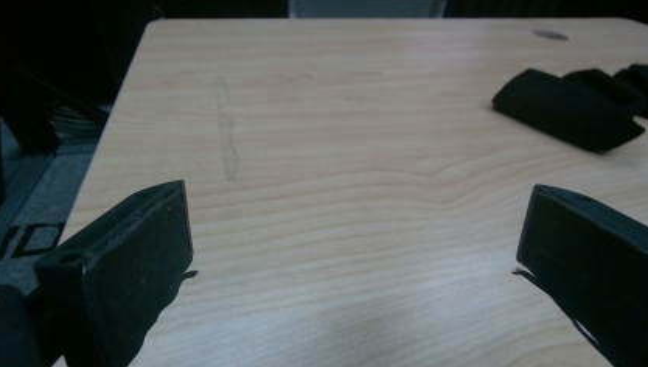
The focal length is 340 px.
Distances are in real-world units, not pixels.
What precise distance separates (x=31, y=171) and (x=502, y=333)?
4.400ft

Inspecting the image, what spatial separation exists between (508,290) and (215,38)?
38.1cm

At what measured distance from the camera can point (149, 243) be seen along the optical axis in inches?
2.73

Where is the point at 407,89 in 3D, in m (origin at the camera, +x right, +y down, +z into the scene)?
(0.078, -0.087, 0.313)

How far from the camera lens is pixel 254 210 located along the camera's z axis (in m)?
0.181

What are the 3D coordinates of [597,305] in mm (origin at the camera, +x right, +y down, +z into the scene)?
(55, 25, 68)

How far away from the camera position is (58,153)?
1.122 meters

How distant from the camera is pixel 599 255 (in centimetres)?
6.7

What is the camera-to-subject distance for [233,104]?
268 millimetres

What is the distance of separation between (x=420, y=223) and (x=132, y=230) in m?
0.147

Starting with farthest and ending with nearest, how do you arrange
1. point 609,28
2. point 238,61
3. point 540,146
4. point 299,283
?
point 609,28, point 238,61, point 540,146, point 299,283

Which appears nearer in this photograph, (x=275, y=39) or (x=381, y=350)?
(x=381, y=350)

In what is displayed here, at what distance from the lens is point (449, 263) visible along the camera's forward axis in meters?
0.162

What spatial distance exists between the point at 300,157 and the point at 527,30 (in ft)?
1.624

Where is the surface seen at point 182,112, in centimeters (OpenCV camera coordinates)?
(-10.7, -5.4, 25.5)

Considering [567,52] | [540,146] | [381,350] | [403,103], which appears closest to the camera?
[381,350]

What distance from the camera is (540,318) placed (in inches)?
5.61

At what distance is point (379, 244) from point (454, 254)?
0.037m

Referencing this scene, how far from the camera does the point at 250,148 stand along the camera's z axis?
22.4 cm

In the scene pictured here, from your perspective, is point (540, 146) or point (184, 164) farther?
point (540, 146)

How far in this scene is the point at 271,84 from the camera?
30.1cm

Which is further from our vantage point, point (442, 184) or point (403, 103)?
point (403, 103)

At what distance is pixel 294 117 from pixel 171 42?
0.685ft
